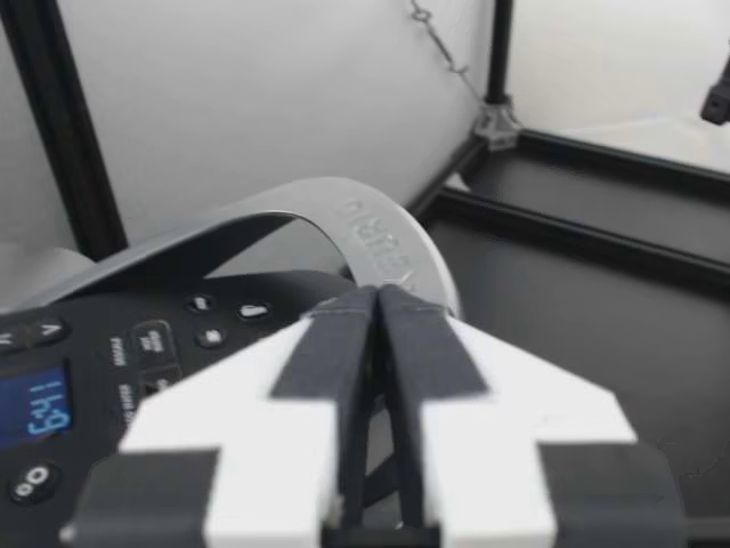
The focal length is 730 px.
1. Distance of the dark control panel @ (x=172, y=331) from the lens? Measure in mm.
201 millimetres
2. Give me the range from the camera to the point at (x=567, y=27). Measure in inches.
30.5 inches
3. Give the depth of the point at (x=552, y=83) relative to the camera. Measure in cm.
81.8 centimetres
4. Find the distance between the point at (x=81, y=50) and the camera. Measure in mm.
358 millimetres
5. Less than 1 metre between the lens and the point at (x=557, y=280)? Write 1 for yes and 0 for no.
1
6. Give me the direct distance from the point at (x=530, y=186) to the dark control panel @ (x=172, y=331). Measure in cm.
59.9 centimetres
